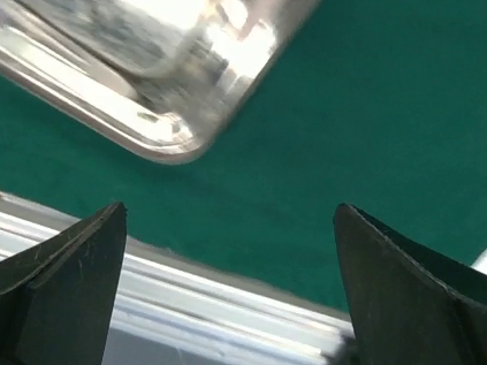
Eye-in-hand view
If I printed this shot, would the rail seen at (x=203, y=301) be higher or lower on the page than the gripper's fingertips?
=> lower
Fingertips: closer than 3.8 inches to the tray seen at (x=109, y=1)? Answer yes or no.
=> no
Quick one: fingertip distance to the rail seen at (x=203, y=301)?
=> around 8.8 inches
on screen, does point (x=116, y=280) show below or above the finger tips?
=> below
